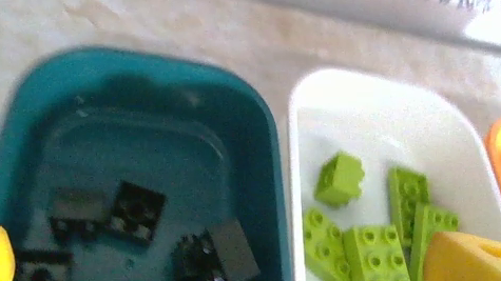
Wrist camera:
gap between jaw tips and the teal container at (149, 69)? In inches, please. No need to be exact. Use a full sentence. Measured at the fingertips, my distance to the teal container at (149, 69) is 8 in.
